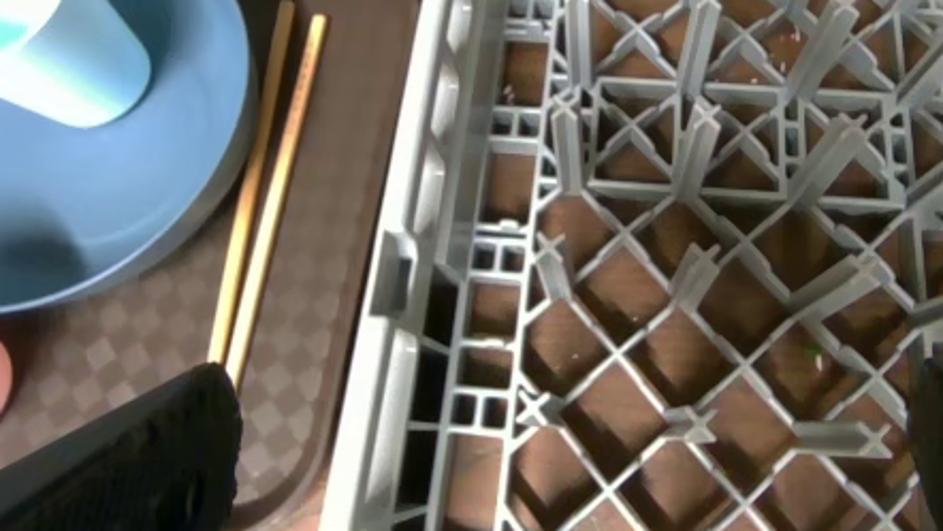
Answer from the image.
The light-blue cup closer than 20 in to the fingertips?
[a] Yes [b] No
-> a
